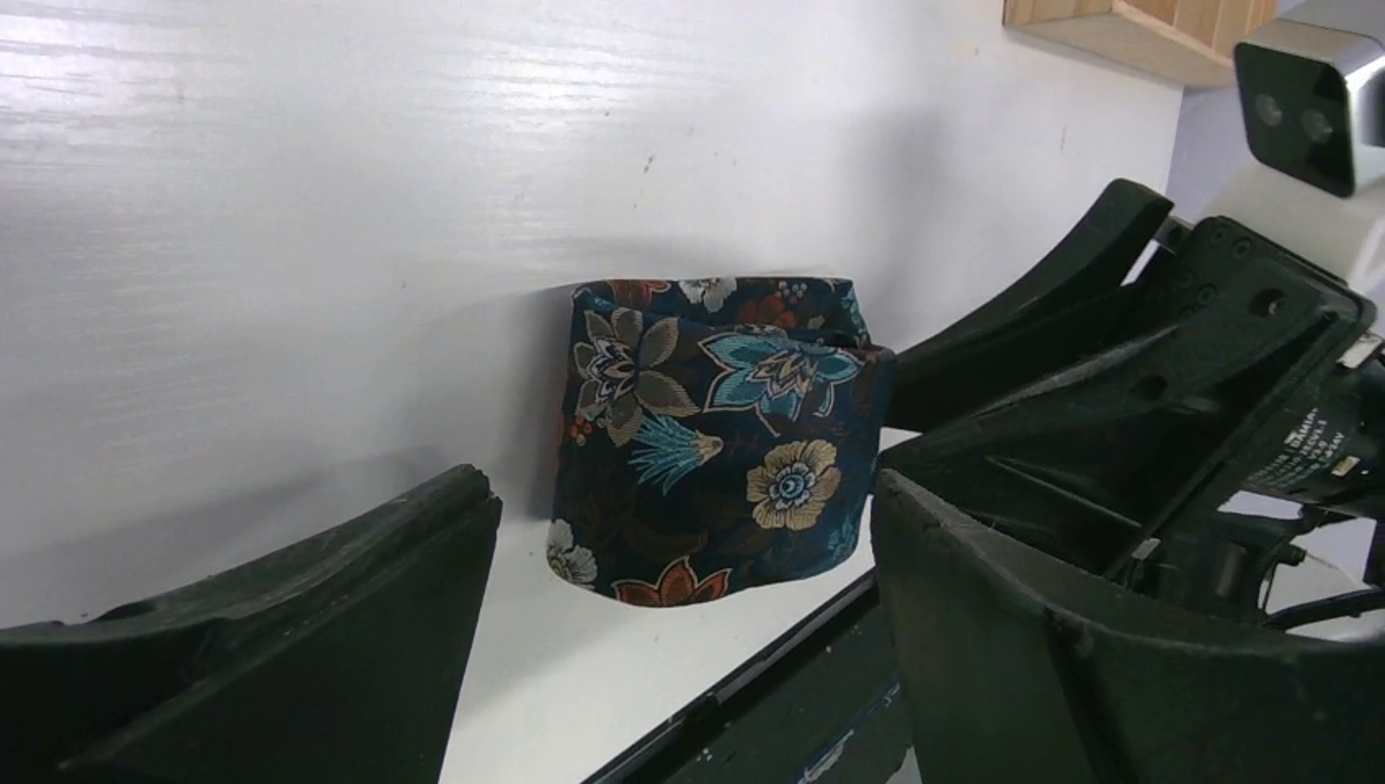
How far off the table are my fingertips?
approx. 5.8 cm
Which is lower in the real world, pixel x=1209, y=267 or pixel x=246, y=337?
pixel x=246, y=337
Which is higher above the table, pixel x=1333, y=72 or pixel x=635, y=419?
pixel x=1333, y=72
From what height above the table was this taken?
approx. 15.7 cm
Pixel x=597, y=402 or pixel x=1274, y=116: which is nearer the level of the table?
pixel x=597, y=402
